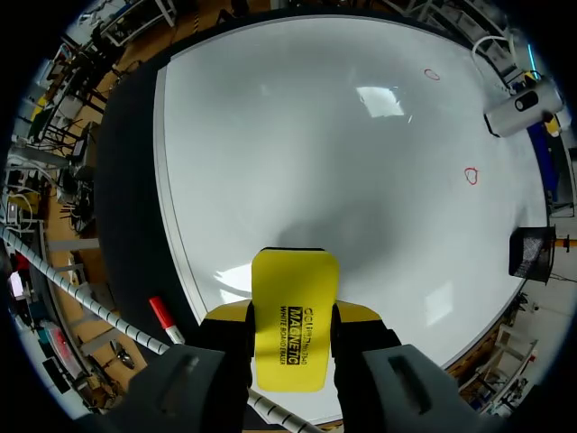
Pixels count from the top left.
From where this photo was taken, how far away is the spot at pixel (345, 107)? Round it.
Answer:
6 inches.
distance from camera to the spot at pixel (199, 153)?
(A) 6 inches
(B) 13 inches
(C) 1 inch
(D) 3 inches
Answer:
(A) 6 inches
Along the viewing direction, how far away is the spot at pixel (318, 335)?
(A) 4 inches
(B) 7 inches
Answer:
(A) 4 inches
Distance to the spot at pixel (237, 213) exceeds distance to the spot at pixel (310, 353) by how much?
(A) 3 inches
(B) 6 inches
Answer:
(A) 3 inches
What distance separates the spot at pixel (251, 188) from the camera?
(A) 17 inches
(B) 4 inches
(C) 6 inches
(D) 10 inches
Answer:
(C) 6 inches
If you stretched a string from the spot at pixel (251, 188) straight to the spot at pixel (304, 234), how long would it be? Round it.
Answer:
2 inches.
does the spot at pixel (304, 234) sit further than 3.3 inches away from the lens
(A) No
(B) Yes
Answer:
(B) Yes
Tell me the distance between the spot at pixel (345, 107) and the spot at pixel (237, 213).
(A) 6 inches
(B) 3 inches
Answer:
(A) 6 inches
